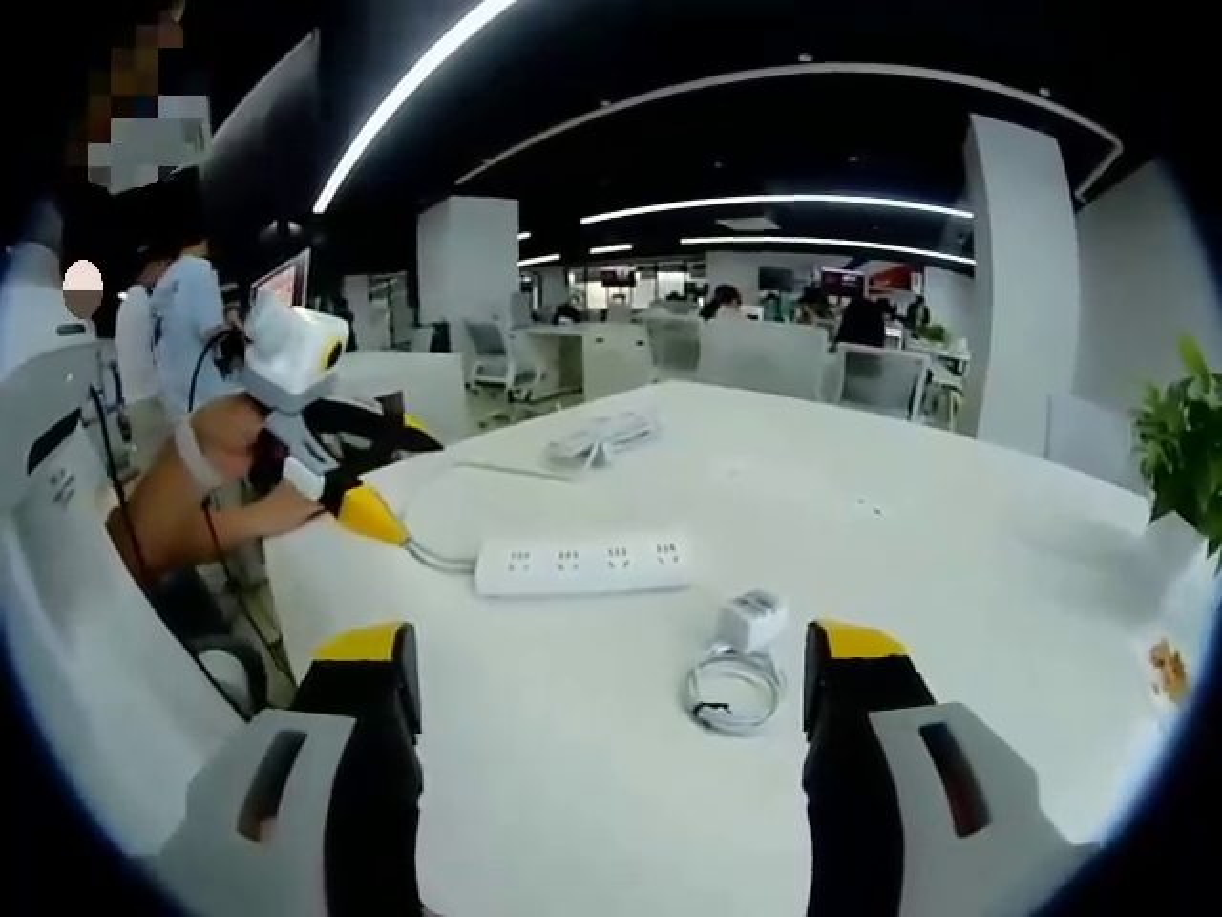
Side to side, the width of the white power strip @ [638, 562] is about two inches.
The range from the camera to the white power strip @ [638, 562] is fourteen inches.
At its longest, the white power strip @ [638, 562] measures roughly eight inches.
